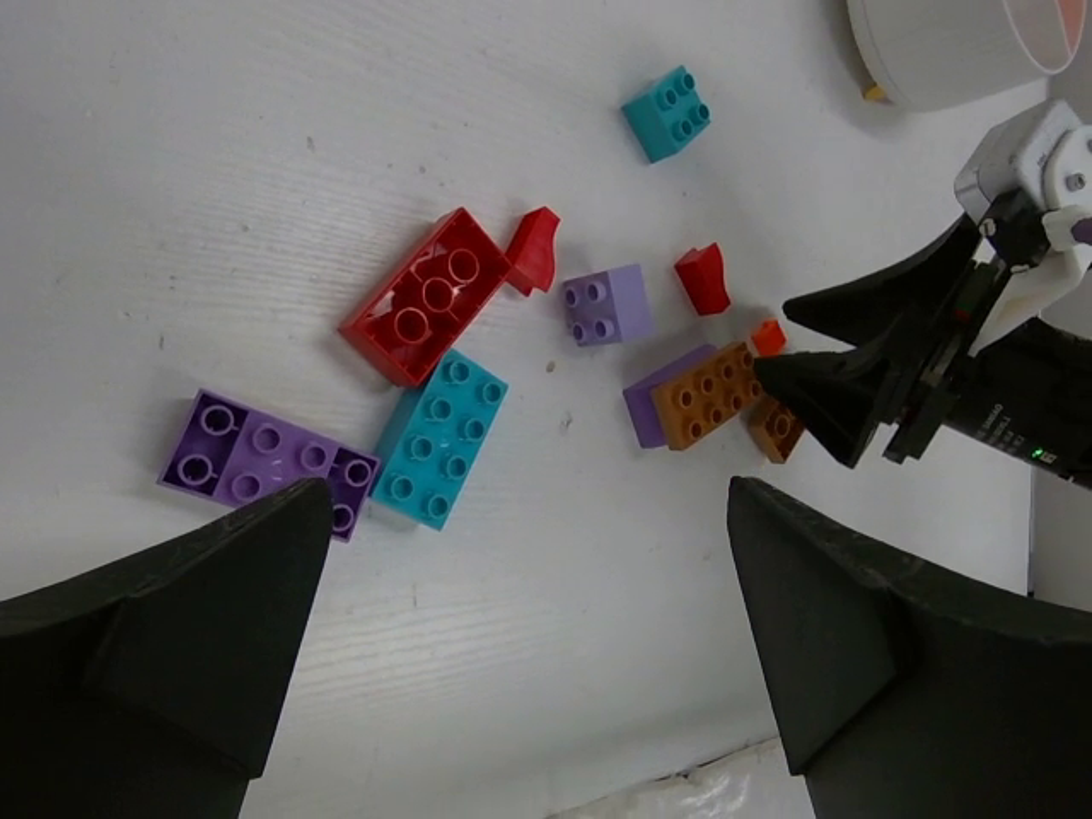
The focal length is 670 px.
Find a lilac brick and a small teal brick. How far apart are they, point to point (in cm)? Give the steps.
Lilac brick: pixel (606, 306), depth ≈ 28.7 cm
Small teal brick: pixel (666, 113), depth ≈ 31.7 cm
Gap in the image plane ≈ 10.2 cm
Depth gap = 31.7 − 28.7 = 3.0 cm
Total distance = √(gap in the image plane² + depth gap²) = √(10.2² + 3.0²) = 10.6 cm
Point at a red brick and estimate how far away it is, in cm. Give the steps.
Pixel: (429, 296)
Opposite edges: (371, 364), (490, 240)
Span in the image = √((490 − 371)² + (364 − 240)²) = 172 px
Physical span ≈ 6.6 cm
Distance from the camera = focal length × physical span / span in the image = 670 × 6.6 / 172 = 25.7 cm
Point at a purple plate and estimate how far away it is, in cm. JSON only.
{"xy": [267, 459], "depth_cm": 21.7}
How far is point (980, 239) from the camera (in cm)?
28.1
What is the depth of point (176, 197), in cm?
21.5
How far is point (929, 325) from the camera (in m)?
0.262
